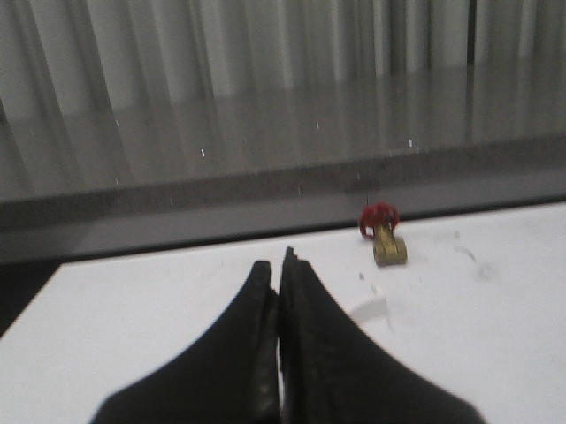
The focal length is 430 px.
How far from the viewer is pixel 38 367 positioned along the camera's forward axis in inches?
15.81

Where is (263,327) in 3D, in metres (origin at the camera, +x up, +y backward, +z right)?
(-0.028, -0.090, -0.004)

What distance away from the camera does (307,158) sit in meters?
0.58

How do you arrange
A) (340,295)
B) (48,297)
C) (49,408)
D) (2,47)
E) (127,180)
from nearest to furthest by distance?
1. (49,408)
2. (340,295)
3. (48,297)
4. (127,180)
5. (2,47)

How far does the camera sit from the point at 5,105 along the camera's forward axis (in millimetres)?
1123

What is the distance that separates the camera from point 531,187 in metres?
0.57

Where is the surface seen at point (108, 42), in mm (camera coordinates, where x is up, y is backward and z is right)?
(363, -1059, -425)

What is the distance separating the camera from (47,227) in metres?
0.58

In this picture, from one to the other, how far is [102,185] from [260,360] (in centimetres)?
55.7

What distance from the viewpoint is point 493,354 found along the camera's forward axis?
353 mm

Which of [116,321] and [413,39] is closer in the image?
[116,321]

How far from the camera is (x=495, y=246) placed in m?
0.50

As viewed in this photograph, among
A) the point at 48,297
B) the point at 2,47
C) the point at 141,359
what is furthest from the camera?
the point at 2,47

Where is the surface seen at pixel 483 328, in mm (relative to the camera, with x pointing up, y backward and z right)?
(-119, -382, 174)

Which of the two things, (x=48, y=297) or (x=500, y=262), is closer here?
(x=500, y=262)

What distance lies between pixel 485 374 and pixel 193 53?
994 mm

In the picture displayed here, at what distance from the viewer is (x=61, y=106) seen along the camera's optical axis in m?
1.12

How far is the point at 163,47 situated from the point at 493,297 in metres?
0.93

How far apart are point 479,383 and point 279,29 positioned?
92.6 centimetres

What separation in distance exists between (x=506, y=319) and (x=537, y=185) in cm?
25.8

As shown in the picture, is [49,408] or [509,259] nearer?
[49,408]

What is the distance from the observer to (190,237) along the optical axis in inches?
23.28

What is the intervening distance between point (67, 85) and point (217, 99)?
38.2 cm
